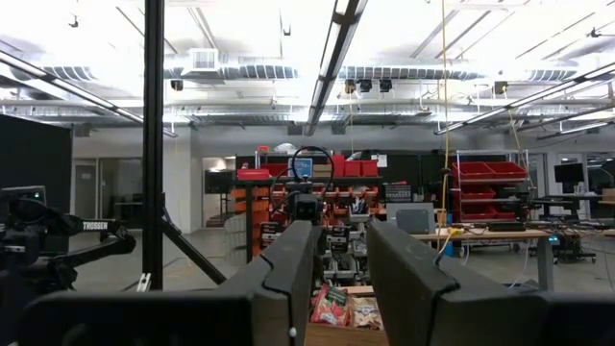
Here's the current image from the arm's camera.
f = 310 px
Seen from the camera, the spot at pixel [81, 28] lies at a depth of 126.7 in.
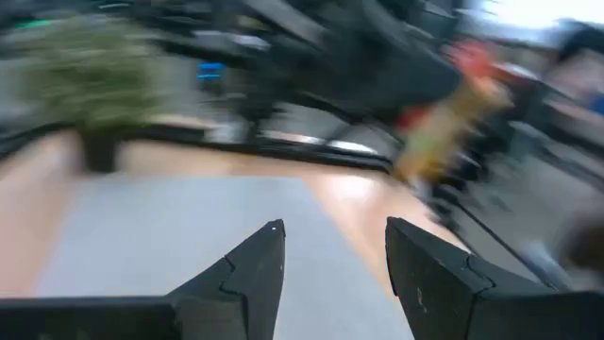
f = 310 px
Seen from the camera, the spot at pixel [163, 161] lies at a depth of 21.0 in.
